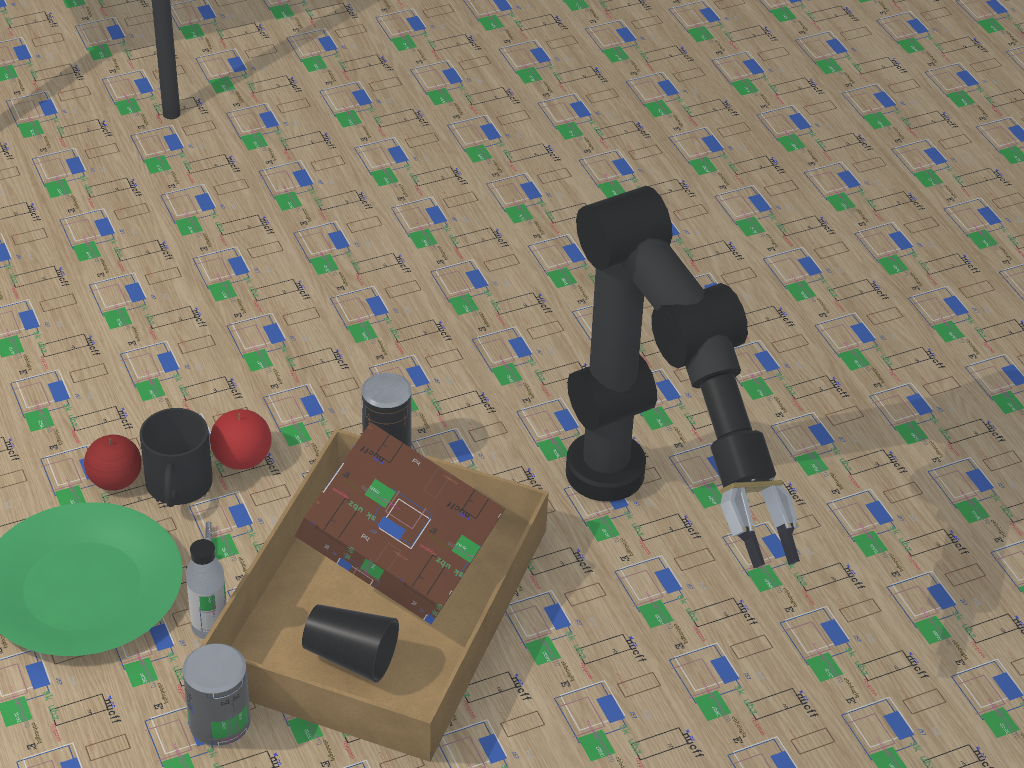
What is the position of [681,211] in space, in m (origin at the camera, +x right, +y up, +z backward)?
(0.258, 0.263, -3.420)

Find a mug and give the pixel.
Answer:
[176,456]

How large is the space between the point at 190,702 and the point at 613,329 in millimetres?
689

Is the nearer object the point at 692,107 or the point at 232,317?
the point at 232,317

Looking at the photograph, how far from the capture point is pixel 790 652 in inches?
110.63

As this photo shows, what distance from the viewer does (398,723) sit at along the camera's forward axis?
2.645m

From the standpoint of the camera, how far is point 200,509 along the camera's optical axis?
2953 millimetres

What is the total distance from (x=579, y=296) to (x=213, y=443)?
61.6cm

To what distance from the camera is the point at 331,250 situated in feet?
10.930

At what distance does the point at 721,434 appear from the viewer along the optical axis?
2679 mm

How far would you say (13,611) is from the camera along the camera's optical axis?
2807 mm

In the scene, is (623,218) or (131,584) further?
(131,584)

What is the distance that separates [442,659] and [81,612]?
45.9 centimetres

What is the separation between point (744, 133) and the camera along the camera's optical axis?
356.3 cm

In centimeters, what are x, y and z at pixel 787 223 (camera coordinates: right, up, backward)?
(41.9, 24.4, -340.7)

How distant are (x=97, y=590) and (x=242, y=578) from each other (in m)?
0.206

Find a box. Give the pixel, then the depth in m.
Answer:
(399, 522), 2.747 m

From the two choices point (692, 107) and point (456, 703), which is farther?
point (692, 107)

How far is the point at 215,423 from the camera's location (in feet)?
9.779
